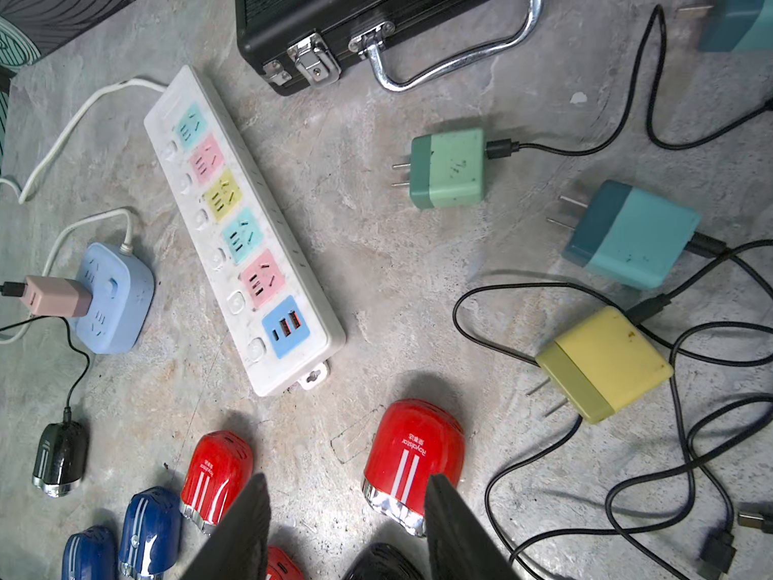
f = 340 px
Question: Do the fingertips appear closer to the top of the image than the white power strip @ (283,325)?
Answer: No.

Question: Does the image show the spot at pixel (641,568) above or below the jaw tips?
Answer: Below.

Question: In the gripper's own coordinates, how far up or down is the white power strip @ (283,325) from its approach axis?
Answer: 4.4 centimeters down.

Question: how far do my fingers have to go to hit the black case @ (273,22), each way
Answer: 5.1 centimeters to the left / 14.4 centimeters up / 23.9 centimeters forward.

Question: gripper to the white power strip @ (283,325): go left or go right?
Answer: Left.

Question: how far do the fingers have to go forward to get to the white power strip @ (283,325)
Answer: Roughly 16.1 centimeters.

